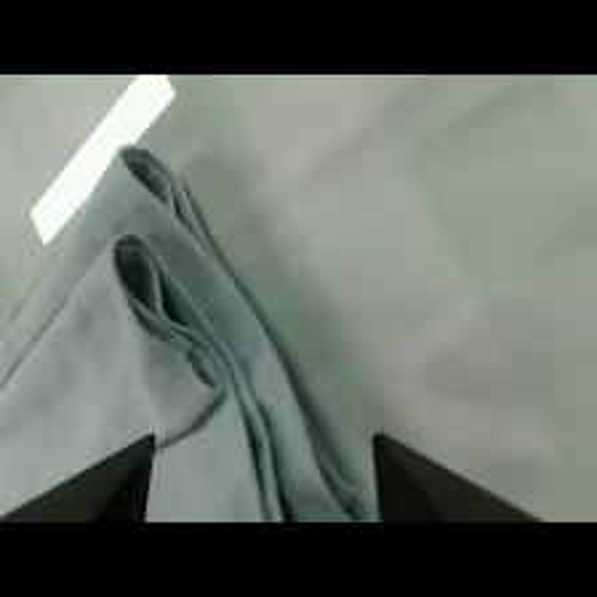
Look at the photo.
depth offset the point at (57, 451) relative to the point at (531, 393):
6 in
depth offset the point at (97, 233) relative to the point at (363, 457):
2 in
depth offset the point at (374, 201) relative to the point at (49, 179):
-4 in
